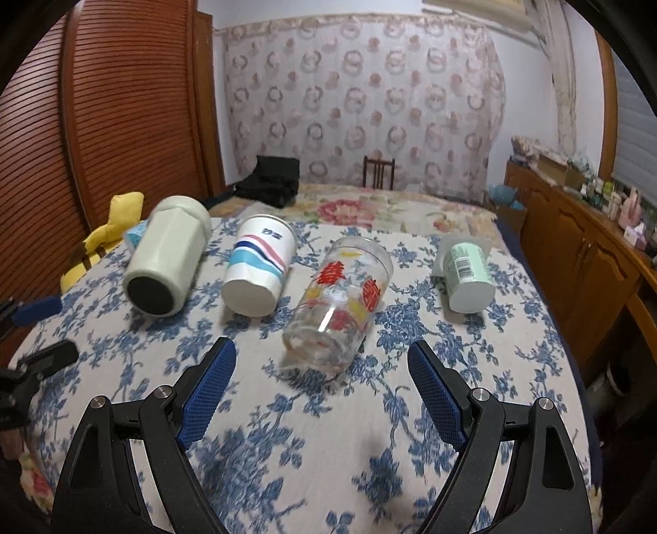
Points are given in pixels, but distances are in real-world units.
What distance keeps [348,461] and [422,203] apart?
1.213 metres

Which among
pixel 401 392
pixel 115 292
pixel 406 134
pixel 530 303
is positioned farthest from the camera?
pixel 406 134

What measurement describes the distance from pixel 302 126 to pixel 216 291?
189.7 centimetres

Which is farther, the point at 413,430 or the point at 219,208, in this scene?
the point at 219,208

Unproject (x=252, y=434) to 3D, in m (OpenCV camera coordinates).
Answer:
(-0.046, 0.107, 0.138)

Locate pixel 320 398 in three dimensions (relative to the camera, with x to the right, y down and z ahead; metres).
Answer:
(-0.001, 0.088, 0.162)

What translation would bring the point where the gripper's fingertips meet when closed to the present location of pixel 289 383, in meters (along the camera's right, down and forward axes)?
(-0.025, 0.045, 0.043)

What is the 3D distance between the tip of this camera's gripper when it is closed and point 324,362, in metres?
0.042

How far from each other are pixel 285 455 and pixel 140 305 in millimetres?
194

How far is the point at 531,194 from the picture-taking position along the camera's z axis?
1194 millimetres

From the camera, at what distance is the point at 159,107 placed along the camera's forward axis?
0.743m

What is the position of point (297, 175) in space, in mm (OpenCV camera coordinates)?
(-123, -489, 1210)

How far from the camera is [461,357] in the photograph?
0.181 meters

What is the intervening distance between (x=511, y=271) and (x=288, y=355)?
0.301 metres

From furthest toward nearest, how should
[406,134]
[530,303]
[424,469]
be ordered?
[406,134], [530,303], [424,469]

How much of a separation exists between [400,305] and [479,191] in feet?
6.440

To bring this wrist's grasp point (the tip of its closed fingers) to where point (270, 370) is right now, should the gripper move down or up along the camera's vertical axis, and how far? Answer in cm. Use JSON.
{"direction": "down", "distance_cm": 3.9}

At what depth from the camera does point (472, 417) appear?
6.1 cm

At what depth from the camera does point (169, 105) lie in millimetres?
795

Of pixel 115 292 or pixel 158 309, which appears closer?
pixel 158 309

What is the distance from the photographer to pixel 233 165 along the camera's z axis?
6.780ft

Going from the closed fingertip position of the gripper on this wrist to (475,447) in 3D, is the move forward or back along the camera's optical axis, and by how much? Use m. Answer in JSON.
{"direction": "back", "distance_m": 0.083}

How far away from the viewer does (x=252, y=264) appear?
208 millimetres

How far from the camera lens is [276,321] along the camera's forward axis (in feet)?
0.730

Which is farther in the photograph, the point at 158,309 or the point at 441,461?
the point at 158,309

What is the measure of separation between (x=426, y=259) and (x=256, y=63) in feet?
7.020

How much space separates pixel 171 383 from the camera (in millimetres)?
164
